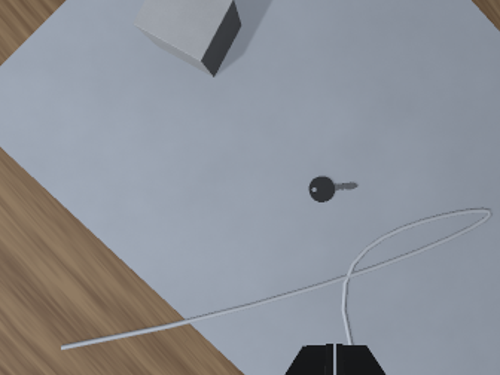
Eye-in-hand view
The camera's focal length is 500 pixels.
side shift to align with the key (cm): left by 0.5
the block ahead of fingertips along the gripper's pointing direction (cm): 21.9
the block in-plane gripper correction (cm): left by 9.7 / up by 12.9
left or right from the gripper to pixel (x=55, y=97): left
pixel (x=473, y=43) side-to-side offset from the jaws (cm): right by 11.9
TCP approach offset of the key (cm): 28.0
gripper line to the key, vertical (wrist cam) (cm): up by 0.4
